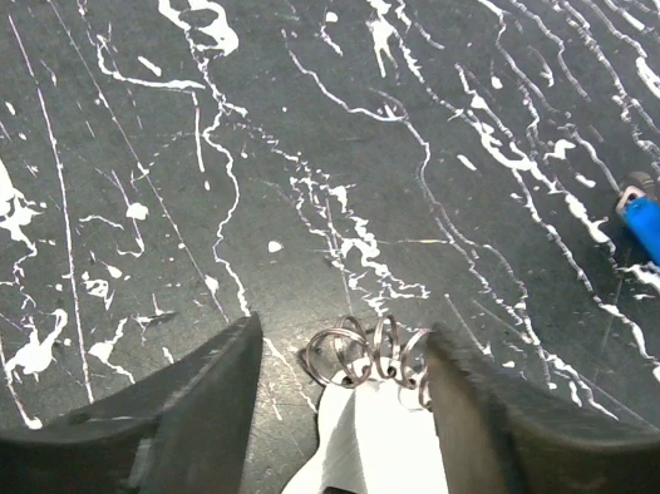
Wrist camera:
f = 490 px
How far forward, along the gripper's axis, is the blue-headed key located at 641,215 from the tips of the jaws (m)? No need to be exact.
0.10 m
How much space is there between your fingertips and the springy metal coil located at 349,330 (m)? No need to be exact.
0.03 m
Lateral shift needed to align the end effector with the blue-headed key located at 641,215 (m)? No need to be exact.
0.15 m right
